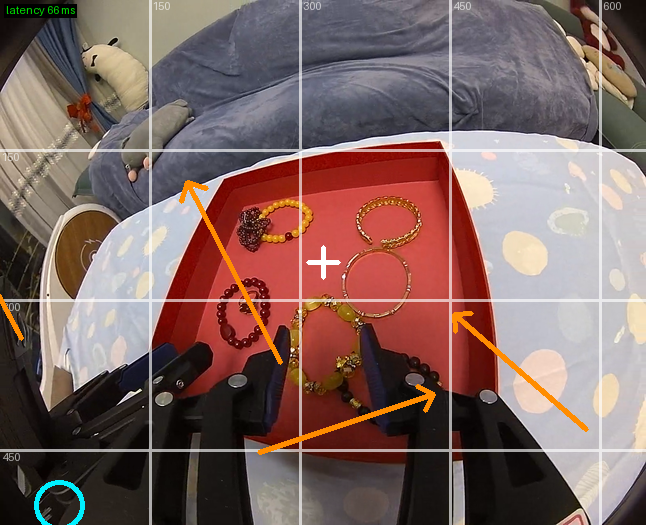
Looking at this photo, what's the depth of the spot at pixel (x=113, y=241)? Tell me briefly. About 0.442 m.
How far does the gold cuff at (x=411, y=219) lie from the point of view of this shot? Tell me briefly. Around 0.212 m.
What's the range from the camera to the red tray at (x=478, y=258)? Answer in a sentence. The camera is 0.127 m from the red tray at (x=478, y=258).
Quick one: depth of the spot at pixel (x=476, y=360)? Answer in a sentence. I'd estimate 0.124 m.
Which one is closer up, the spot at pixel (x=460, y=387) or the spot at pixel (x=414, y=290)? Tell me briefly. the spot at pixel (x=460, y=387)
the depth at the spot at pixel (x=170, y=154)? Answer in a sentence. The camera is 0.778 m from the spot at pixel (x=170, y=154).
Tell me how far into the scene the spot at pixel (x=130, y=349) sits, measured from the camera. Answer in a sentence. The depth is 0.239 m.
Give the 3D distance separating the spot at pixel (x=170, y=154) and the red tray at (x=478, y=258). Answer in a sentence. I get 1.065 m.
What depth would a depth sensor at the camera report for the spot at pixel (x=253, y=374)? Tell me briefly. 0.085 m, roughly.
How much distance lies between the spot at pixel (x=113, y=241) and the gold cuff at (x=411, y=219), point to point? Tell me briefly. Approximately 0.632 m.
